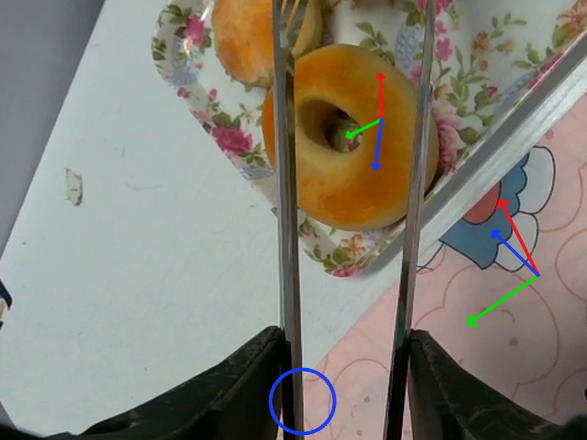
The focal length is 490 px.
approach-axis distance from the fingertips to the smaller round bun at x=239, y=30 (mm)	175
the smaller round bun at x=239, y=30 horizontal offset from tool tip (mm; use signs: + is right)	-59
